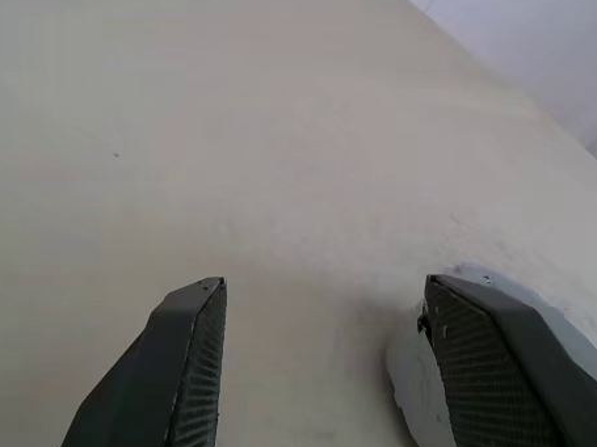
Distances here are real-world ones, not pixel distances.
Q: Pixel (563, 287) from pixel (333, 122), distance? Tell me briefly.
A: From pixel (563, 287) to pixel (333, 122) it is 179 mm.
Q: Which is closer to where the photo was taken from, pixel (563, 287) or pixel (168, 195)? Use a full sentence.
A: For pixel (563, 287) versus pixel (168, 195), closer to the camera is pixel (168, 195).
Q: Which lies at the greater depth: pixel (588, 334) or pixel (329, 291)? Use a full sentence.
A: Out of pixel (588, 334) and pixel (329, 291), the one further from the camera is pixel (588, 334).
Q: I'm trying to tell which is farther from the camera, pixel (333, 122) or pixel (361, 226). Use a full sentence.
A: Between pixel (333, 122) and pixel (361, 226), the one lying at greater depth is pixel (333, 122).
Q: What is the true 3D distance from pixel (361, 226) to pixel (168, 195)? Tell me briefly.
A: The distance separating pixel (361, 226) and pixel (168, 195) is roughly 102 mm.
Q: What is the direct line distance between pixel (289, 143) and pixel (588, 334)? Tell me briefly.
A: The estimated distance from pixel (588, 334) to pixel (289, 143) is 207 mm.
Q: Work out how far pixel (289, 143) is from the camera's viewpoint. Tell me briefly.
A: The range from the camera to pixel (289, 143) is 289 mm.
